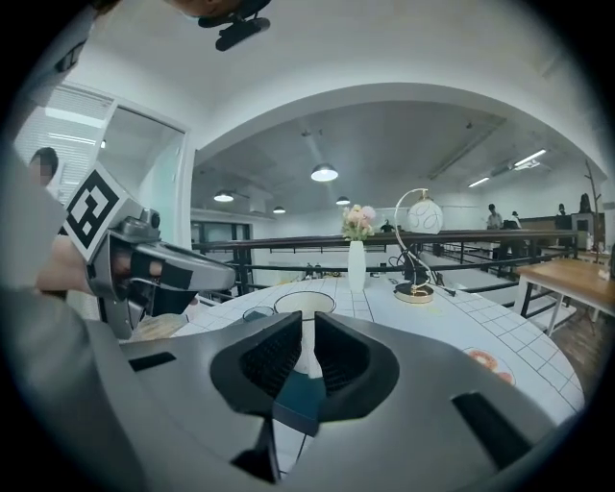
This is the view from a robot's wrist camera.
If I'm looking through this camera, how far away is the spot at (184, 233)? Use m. 1.282
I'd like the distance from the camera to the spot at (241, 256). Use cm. 125.0
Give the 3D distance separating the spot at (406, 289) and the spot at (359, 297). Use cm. 18.6
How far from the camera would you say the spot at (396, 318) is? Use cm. 34.5
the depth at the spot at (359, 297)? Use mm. 508
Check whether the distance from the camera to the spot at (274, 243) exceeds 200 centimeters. No
